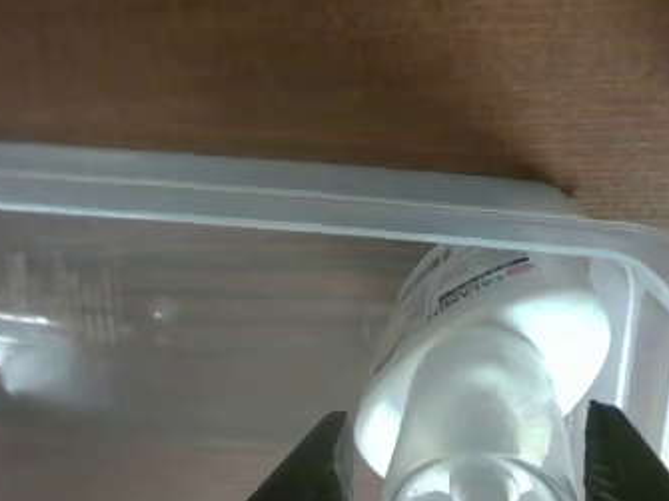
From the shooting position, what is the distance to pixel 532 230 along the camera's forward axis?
0.408 feet

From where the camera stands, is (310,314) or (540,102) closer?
(540,102)

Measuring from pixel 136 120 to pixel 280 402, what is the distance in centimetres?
11.7

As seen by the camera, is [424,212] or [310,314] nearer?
[424,212]

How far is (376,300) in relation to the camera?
240 millimetres

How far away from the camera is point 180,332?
0.260 meters

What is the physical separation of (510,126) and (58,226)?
168mm

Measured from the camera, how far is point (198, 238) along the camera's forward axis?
0.247 metres

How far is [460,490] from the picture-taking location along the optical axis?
82 millimetres

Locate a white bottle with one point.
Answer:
[490, 354]

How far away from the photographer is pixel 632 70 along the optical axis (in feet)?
0.647

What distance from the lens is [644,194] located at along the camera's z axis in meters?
0.208

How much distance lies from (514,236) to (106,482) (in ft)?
0.748

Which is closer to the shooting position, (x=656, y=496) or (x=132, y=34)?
(x=656, y=496)

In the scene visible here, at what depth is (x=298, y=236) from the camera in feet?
0.783

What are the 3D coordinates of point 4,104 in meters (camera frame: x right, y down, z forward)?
(-0.114, -0.052, 0.246)

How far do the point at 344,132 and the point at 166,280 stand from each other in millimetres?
88

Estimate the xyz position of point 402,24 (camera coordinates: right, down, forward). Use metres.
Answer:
(0.022, -0.074, 0.209)
